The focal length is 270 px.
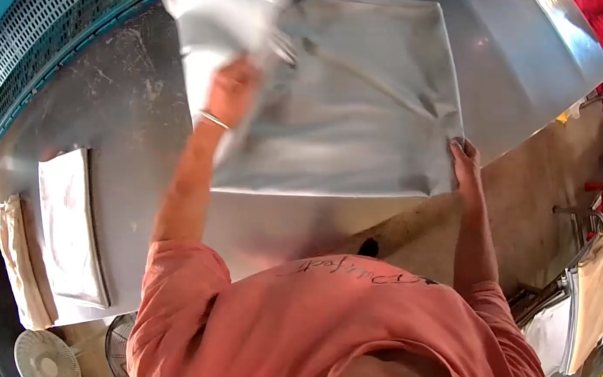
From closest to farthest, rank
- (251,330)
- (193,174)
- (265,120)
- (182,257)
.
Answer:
(251,330) → (182,257) → (193,174) → (265,120)

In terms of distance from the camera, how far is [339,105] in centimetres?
53.8

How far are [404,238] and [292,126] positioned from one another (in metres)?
1.039

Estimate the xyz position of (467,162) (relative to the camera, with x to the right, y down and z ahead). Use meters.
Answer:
(0.321, -0.044, 0.446)

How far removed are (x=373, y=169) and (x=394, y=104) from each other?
0.496 feet

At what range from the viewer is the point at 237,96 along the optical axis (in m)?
0.340

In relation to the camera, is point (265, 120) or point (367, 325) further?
point (265, 120)

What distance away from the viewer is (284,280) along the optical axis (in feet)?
0.861

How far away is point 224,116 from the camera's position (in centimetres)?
34.6

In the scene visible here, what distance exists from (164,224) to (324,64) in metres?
0.451

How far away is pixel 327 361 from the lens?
17.0cm

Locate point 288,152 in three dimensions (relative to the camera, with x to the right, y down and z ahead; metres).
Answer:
(-0.025, -0.071, 0.527)

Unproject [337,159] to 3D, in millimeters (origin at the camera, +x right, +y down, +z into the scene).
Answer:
(71, -57, 523)

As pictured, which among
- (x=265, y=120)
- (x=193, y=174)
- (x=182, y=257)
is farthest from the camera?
(x=265, y=120)

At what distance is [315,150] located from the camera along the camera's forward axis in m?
0.527

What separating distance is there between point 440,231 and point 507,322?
3.602ft

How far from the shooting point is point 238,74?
32.3cm

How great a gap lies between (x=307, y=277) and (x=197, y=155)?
221 mm

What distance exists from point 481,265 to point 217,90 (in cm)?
47.9

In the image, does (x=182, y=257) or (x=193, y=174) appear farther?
(x=193, y=174)

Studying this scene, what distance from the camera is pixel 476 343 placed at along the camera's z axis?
0.186 meters

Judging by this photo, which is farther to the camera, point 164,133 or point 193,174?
point 164,133

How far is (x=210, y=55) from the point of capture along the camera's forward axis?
1.412 feet
